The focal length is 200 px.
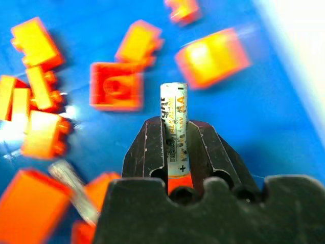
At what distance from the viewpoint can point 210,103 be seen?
17.5 cm

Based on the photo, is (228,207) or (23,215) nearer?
(228,207)

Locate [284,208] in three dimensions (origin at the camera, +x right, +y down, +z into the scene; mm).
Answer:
(32, 23, 53)

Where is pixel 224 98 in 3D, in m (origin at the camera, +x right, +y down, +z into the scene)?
(0.054, -0.021, 0.177)

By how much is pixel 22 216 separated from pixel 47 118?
69 mm

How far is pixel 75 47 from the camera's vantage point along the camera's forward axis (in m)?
0.175

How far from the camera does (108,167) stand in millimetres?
163

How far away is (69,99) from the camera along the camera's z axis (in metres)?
0.165

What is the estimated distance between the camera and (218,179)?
0.201ft

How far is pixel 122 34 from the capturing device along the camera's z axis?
18.1cm

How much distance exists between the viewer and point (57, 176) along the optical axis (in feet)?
0.489

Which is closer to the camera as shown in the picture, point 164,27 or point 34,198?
point 34,198

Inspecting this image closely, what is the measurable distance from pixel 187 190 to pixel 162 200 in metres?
0.010

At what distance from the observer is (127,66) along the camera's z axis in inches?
6.28

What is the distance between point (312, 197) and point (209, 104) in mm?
124

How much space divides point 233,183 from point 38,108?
0.152 metres

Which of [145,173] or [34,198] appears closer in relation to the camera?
[145,173]
